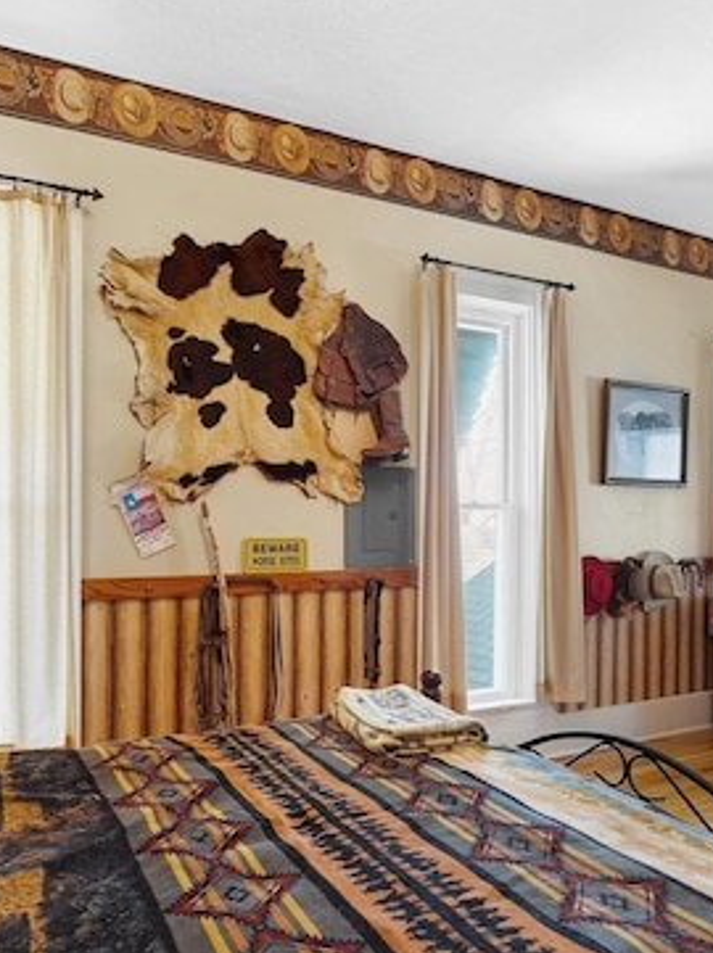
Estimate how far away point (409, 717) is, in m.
1.85
